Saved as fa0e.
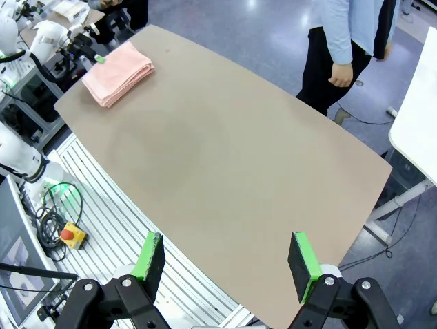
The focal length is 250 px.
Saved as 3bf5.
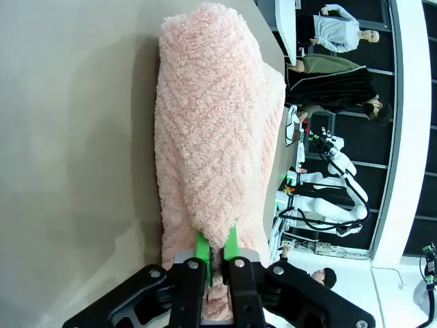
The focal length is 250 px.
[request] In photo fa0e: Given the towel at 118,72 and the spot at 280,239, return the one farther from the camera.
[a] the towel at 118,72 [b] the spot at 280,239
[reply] a
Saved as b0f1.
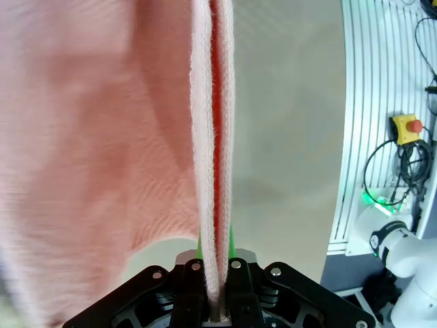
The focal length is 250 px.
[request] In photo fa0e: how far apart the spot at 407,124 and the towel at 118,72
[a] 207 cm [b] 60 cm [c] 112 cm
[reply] c
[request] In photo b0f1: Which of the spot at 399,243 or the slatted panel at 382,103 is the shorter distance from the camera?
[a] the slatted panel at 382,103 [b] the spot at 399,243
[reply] b
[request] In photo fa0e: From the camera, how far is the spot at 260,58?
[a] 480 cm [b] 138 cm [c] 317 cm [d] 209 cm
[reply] d
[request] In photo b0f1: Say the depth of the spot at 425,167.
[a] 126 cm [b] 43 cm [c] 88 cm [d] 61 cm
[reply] d
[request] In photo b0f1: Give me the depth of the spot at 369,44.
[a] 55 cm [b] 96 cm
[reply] a
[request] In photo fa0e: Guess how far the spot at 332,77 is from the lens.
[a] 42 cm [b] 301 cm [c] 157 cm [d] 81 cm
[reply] d
